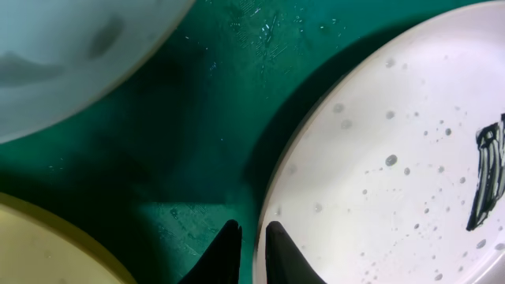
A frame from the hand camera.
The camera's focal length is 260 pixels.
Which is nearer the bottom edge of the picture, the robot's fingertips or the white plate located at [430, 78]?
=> The robot's fingertips are closer to the bottom edge than the white plate located at [430, 78].
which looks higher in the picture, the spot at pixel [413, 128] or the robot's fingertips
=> The spot at pixel [413, 128] is higher in the picture.
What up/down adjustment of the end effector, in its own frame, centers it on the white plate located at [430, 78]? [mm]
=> It's 50 mm up.
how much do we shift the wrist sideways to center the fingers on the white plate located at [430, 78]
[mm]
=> Best guess: 75 mm to the right.
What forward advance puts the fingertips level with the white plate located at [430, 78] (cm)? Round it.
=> Approximately 4 cm.
